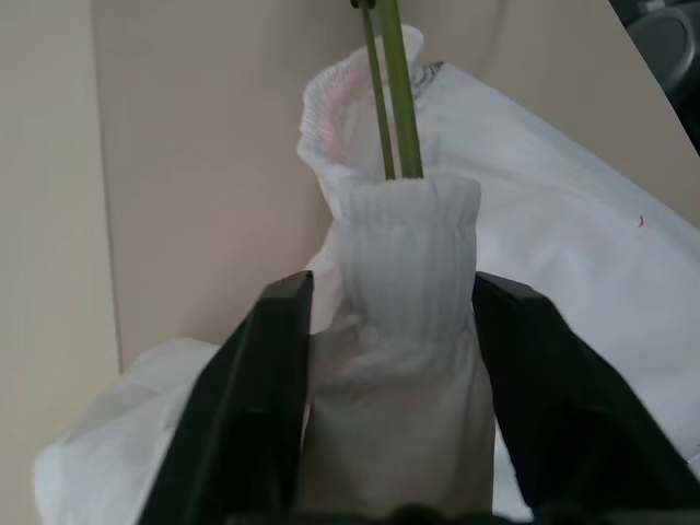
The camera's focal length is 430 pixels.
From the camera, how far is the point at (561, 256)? 0.227 m
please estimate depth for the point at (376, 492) 0.075 m
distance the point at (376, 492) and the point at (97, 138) 0.341 m
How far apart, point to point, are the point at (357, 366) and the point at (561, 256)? 0.183 m
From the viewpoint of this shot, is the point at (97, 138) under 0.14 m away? No
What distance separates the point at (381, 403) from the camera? 0.080 m
